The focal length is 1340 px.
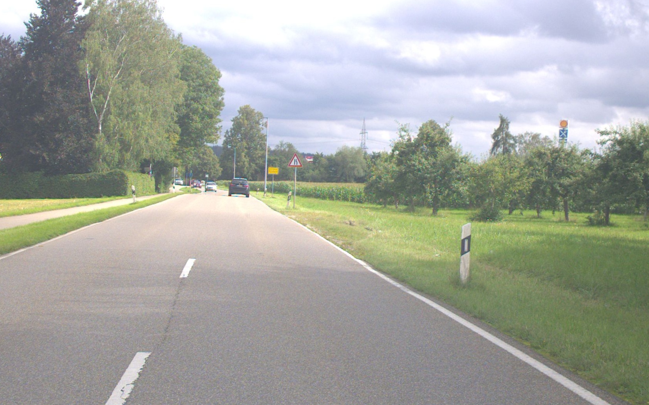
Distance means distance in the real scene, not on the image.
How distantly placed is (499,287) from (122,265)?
19.2 ft

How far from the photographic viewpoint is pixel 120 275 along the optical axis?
19097 millimetres

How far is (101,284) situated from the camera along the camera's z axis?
17.6 m

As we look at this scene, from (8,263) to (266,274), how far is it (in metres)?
4.13

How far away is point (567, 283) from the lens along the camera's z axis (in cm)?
2097

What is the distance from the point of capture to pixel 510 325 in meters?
13.7

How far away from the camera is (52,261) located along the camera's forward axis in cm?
2149

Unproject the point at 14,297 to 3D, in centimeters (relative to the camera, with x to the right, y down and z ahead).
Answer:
(-366, 112, 1579)

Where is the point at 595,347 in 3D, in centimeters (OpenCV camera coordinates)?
(235, 125, 1167)

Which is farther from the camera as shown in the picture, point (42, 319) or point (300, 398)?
point (42, 319)

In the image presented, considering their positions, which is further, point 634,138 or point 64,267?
point 634,138

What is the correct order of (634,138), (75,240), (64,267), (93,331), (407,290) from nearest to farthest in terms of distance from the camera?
(93,331), (407,290), (64,267), (75,240), (634,138)

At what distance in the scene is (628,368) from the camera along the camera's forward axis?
10350 millimetres

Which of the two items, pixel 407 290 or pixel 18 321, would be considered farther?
pixel 407 290

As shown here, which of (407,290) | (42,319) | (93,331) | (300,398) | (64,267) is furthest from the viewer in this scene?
(64,267)

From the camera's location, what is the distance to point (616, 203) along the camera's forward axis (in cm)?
7528

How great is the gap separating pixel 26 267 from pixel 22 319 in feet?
21.3

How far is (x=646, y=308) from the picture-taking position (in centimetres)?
1727

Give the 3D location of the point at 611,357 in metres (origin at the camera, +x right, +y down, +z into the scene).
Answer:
(2.39, 1.28, 11.21)

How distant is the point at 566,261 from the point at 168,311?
11.0 metres

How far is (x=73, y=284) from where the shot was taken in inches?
689

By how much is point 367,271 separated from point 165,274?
13.0 ft

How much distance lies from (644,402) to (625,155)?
224 feet
